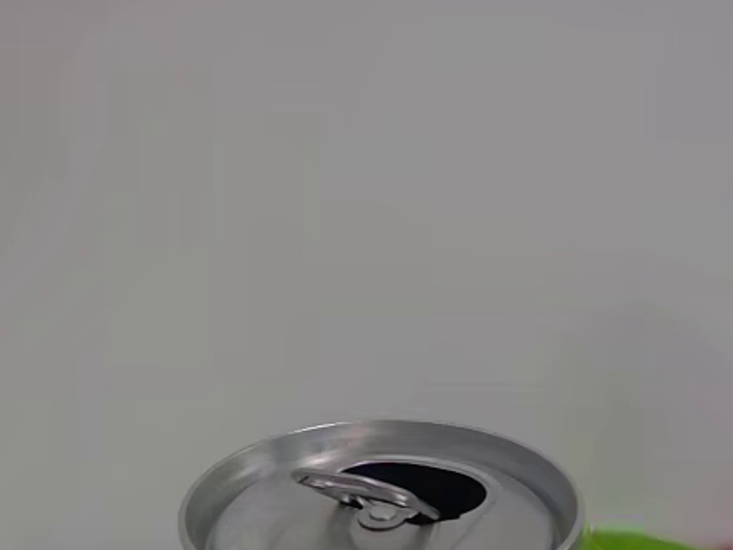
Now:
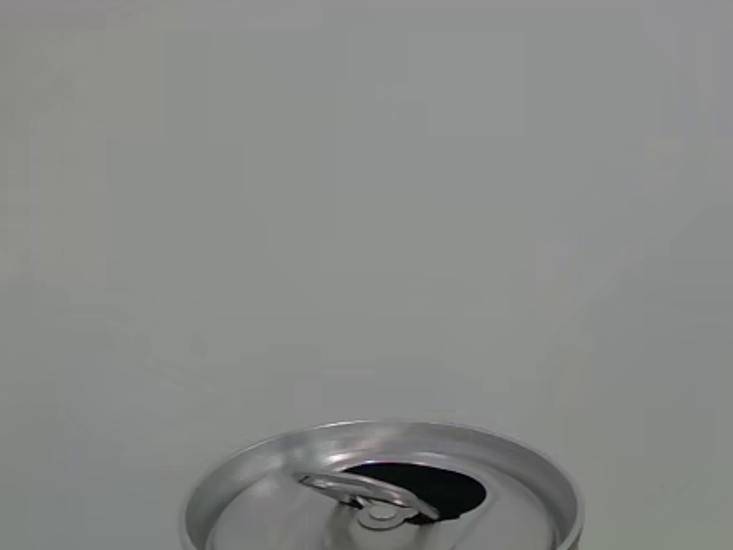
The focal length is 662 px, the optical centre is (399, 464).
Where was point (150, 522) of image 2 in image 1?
[356, 408]
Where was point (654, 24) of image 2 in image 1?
[615, 227]
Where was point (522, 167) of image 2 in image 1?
[545, 280]
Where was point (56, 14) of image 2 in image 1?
[374, 198]
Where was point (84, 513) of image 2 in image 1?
[331, 396]
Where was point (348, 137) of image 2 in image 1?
[471, 256]
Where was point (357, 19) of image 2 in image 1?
[482, 211]
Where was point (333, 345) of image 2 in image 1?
[449, 345]
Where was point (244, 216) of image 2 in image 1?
[423, 281]
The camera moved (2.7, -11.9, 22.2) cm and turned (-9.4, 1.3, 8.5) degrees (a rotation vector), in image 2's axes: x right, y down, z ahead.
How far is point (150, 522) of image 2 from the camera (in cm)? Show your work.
Match in image 1: (356, 408)
Lens distortion: small
With the camera's turn undone = (356, 408) rotated by (9.4, -1.3, -8.5) degrees = (323, 305)
Shift in y = 305 - 522 = -217 px
Pixels from centre = 305 - 464 = -159 px
Depth = (focal length * move down - pixels from centre * move ahead) / shift = (662 * (-11.9) - (-159) * 22.2) / (-217) = (-7877.8 - (-3529.8)) / (-217) = -4348 / (-217) = 20.0 cm
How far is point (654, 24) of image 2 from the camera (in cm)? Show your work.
Match in image 1: (615, 227)
Lens distortion: small
With the camera's turn undone = (615, 227) rotated by (9.4, -1.3, -8.5) degrees = (567, 67)
Shift in x = 567 - 654 = -87 px
Pixels from centre = 567 - 399 = 168 px
Depth = (focal length * move right - pixels from centre * move ahead) / shift = (662 * 2.7 - 168 * 22.2) / (-87) = (1787.4 - 3729.6) / (-87) = -1942.2 / (-87) = 22.3 cm
